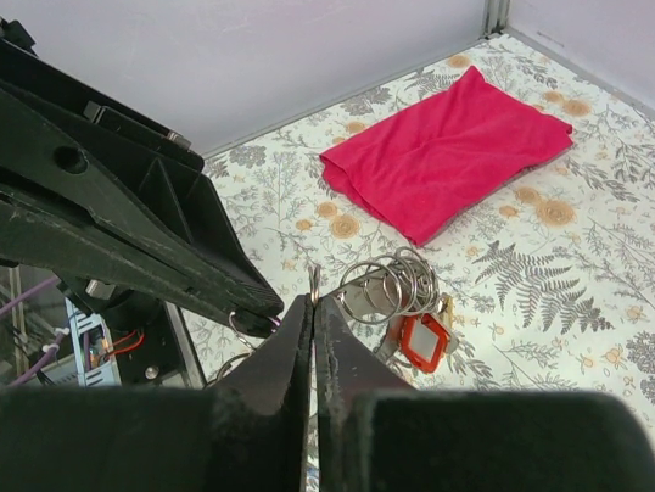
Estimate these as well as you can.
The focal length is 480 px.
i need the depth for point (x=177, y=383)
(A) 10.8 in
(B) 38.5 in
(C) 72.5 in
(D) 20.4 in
D
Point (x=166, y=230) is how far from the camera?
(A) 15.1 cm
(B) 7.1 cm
A
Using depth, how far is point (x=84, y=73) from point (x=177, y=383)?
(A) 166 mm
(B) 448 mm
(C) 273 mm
B
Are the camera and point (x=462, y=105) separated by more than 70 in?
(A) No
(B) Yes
A
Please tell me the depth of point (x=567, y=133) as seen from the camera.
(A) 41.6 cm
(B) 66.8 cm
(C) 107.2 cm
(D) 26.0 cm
B
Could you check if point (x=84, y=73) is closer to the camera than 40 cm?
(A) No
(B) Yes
A
